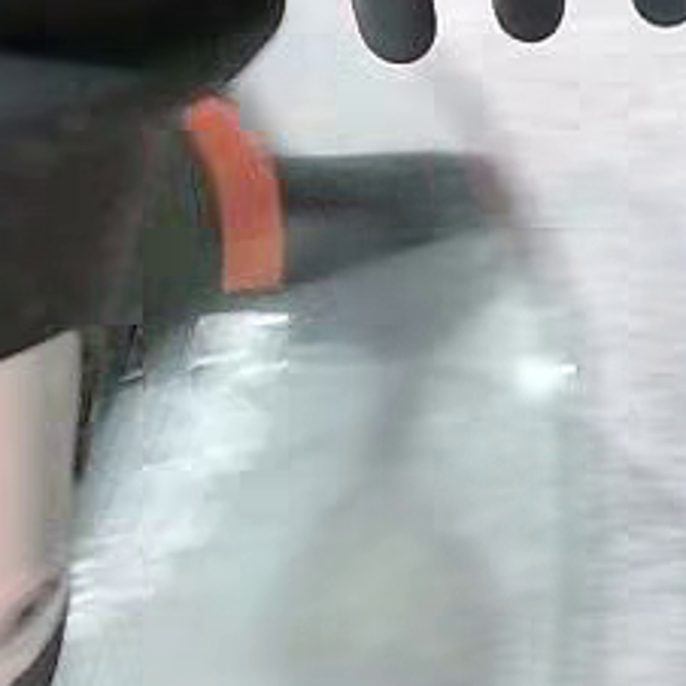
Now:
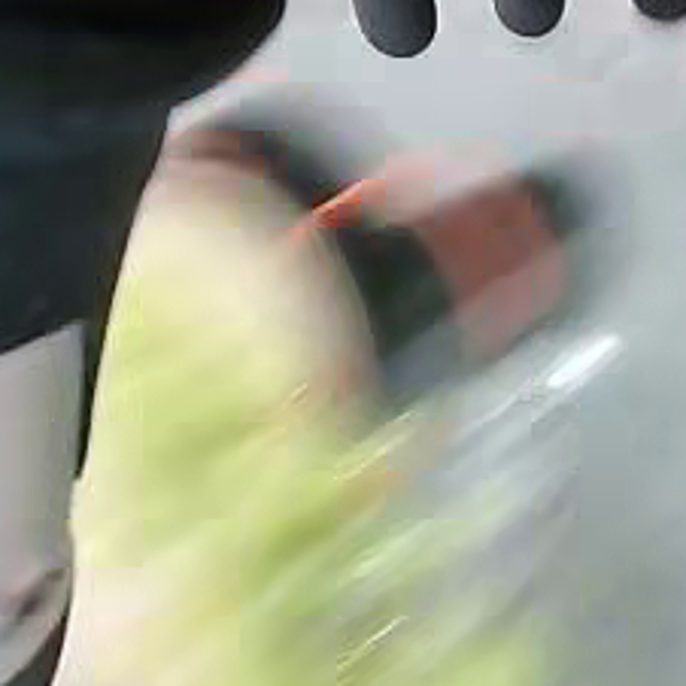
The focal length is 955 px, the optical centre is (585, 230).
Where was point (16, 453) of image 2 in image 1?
on the gripper
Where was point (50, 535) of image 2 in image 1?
on the gripper
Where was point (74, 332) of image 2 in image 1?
on the gripper
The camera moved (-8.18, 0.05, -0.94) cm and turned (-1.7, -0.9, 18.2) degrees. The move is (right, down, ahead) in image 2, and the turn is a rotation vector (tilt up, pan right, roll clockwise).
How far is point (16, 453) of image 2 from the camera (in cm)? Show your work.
Match in image 1: it moves with the camera, so can't triangulate
Estimated depth ~ 6.0 cm
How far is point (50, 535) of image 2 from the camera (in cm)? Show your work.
Match in image 1: it moves with the camera, so can't triangulate
Estimated depth ~ 6.6 cm
